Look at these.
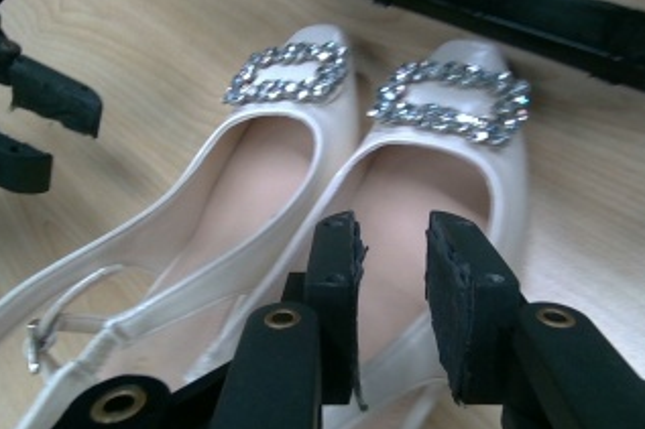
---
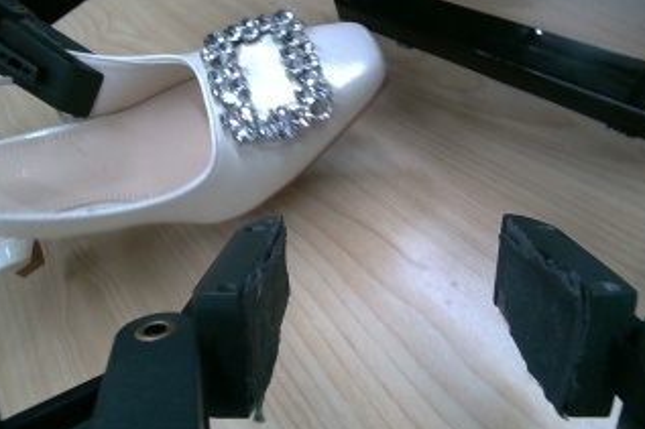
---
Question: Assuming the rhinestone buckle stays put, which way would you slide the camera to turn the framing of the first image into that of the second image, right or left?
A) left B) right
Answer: B)

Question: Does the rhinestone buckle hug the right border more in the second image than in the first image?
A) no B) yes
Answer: A)

